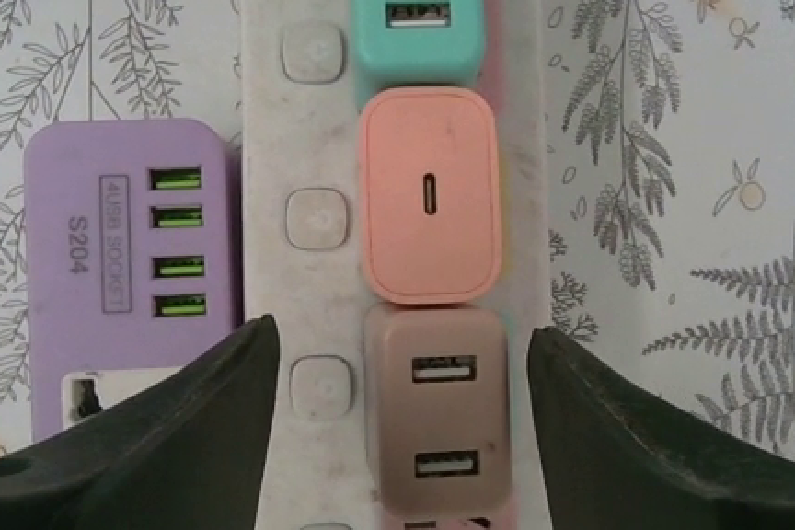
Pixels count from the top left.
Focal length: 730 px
In this frame rotated by 180 degrees, is the strip at (x=306, y=286) to the left or right of the brown two-port USB plug at (x=438, y=407)?

right

To move the strip at (x=306, y=286) onto the spot of the salmon plug at (x=431, y=195) by the shortest path, which way does it go in the image, left or right?

right

Horizontally speaking, is the salmon plug at (x=431, y=195) between the purple block at (x=131, y=269) and the left edge of the image?

no

If the picture were mirrored vertically, on which side of the brown two-port USB plug at (x=438, y=407) would the purple block at (x=131, y=269) show up, right or left?

left

